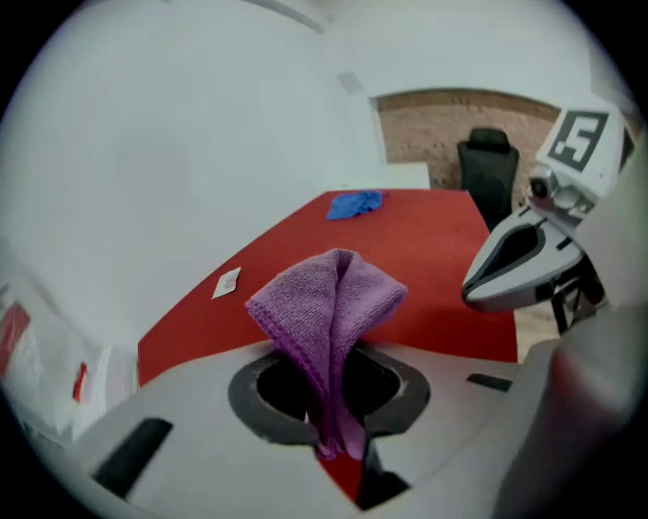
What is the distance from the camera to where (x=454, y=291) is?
0.769 ft

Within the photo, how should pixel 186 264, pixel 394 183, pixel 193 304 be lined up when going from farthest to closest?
pixel 394 183
pixel 186 264
pixel 193 304

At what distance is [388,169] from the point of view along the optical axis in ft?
3.821

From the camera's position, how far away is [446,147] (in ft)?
3.676

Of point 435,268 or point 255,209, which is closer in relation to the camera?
point 435,268

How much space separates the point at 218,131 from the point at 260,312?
67.0 cm

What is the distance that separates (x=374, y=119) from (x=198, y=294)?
1.911 meters

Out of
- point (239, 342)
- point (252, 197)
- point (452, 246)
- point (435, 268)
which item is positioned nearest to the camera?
point (239, 342)

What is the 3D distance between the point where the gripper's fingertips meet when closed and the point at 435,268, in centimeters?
29.3

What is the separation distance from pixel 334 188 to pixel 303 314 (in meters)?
1.008

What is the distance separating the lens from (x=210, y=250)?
47.2 cm

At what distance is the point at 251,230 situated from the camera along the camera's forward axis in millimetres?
595

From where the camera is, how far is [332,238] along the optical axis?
469 millimetres

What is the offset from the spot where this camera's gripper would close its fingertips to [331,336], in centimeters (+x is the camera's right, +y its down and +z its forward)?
(-0.4, -0.8, -2.5)

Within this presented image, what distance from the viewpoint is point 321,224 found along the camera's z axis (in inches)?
22.22

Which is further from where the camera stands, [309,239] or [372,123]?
[372,123]

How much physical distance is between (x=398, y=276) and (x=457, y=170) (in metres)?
1.823

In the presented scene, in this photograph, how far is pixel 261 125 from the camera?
503mm

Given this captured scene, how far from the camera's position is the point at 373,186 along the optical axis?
2.752 feet

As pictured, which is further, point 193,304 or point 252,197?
point 252,197

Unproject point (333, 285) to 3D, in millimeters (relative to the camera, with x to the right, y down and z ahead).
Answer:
(6, 18, 102)

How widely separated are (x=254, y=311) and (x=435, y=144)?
1994mm

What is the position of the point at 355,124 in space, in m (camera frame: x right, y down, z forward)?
(0.261, -1.140, 1.036)

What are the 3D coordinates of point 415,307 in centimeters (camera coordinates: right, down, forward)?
(15.6, 8.4, 23.5)

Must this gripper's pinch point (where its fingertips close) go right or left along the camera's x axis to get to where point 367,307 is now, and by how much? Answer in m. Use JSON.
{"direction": "right", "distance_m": 0.019}

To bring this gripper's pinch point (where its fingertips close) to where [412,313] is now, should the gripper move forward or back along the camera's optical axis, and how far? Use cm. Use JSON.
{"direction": "forward", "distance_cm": 11.9}

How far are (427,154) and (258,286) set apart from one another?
6.273ft
